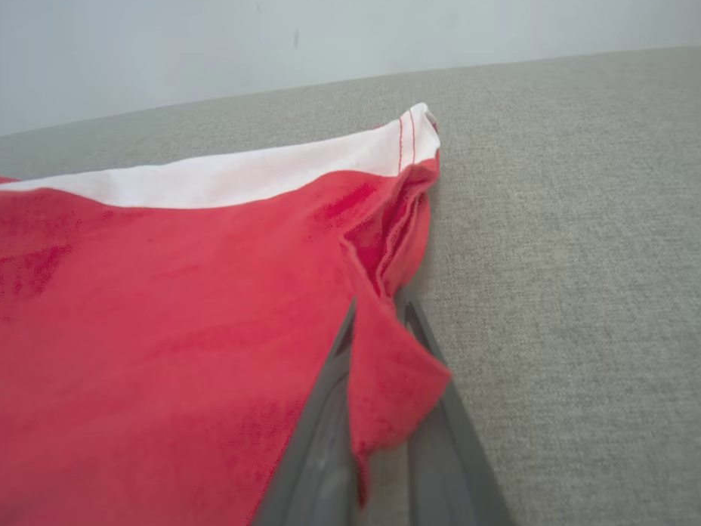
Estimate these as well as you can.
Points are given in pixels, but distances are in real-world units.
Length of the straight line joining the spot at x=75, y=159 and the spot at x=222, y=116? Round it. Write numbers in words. eleven centimetres
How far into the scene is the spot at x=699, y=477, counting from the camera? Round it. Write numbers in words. eight centimetres
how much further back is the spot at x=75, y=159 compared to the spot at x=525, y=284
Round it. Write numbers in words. seventeen centimetres
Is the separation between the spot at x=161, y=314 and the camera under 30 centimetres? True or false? true
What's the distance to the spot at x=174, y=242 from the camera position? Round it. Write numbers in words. eighteen centimetres
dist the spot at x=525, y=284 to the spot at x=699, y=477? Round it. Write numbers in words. seven centimetres
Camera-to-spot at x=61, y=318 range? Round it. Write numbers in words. sixteen centimetres
